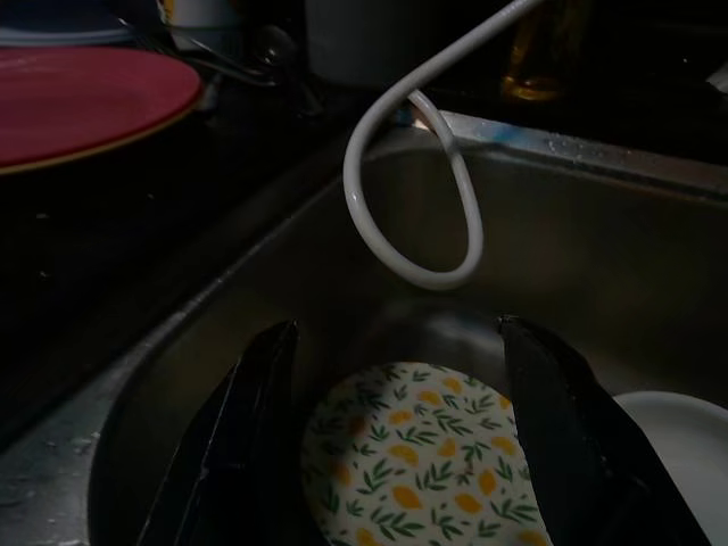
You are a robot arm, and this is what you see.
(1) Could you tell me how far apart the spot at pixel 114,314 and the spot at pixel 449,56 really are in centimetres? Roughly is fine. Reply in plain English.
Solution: About 25 cm apart.
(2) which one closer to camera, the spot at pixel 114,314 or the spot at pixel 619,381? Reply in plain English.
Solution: Looks like the spot at pixel 114,314.
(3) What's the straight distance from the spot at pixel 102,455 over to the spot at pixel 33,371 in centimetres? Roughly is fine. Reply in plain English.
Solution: roughly 4 cm
